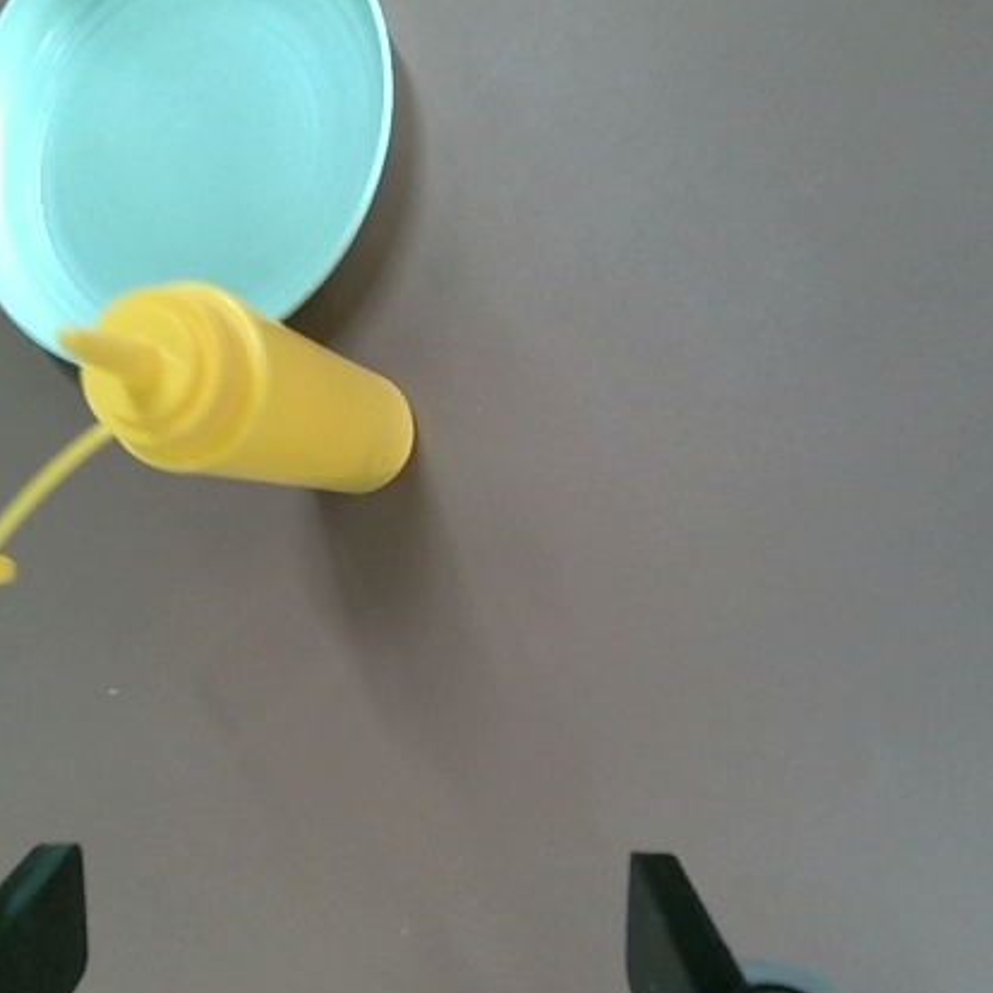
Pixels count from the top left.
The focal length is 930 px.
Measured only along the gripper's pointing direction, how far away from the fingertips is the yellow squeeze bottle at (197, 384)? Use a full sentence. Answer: The approach-axis offset between the TCP and the yellow squeeze bottle at (197, 384) is 6.4 cm.
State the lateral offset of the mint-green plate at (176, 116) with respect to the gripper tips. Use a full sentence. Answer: Lining my fingers up with the mint-green plate takes a sideways move of 9.2 cm to the left.
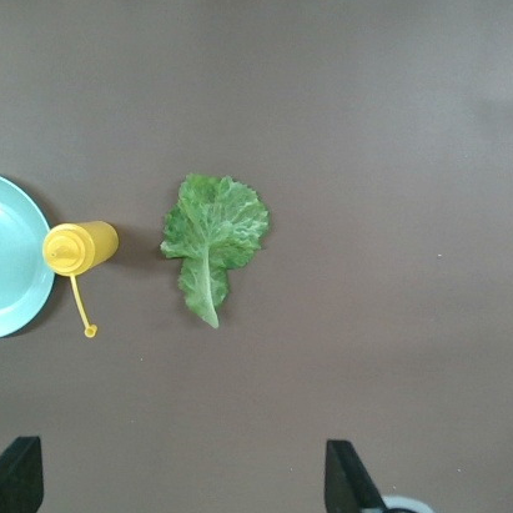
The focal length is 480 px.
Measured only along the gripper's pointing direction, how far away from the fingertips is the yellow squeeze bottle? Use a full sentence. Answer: The approach-axis offset between the TCP and the yellow squeeze bottle is 26.9 cm.
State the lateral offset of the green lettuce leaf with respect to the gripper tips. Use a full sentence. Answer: Lining my fingers up with the green lettuce leaf takes a sideways move of 0.9 cm to the right.
